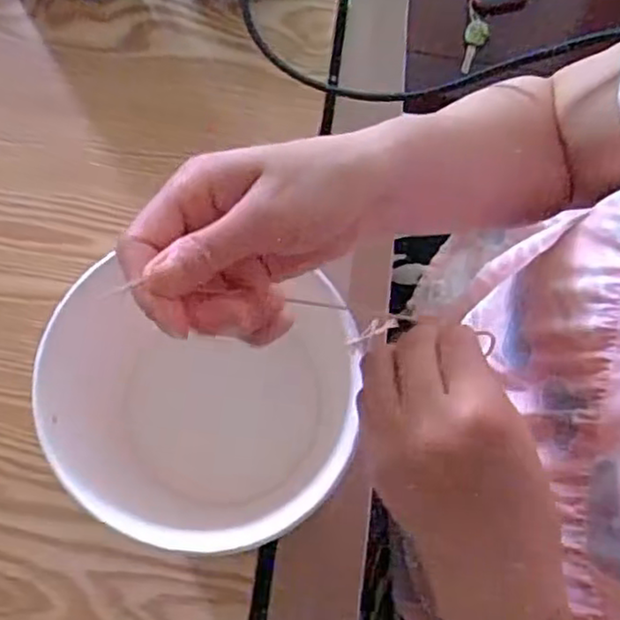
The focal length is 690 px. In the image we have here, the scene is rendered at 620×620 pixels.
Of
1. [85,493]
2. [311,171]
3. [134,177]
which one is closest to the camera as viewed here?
[311,171]

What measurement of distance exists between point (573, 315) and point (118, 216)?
0.319 meters

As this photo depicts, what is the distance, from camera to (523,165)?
0.374 m

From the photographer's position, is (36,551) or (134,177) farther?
(134,177)

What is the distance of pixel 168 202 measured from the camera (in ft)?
0.893

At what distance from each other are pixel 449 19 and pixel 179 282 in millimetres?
810

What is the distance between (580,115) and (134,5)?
36.1cm

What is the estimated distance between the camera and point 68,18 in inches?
21.20

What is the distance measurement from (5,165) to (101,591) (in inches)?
12.18

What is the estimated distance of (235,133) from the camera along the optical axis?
0.524 m

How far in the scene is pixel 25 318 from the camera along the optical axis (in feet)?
1.589

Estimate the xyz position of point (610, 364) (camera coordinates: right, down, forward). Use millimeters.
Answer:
(144, 26, 340)

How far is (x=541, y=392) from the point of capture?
0.389 m

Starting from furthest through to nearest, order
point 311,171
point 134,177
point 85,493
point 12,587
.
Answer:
point 134,177, point 12,587, point 85,493, point 311,171

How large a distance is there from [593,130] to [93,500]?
12.74 inches

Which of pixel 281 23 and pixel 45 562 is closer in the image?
pixel 45 562

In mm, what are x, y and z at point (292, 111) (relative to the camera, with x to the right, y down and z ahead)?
(-14, -154, 528)

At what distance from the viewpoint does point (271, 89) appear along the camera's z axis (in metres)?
0.532

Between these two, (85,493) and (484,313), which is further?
(484,313)

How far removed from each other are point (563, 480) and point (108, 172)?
1.210 feet

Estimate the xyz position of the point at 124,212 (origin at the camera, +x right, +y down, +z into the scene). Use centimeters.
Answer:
(-13.7, -7.3, 50.5)

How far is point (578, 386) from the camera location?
361 mm

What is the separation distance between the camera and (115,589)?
451 mm
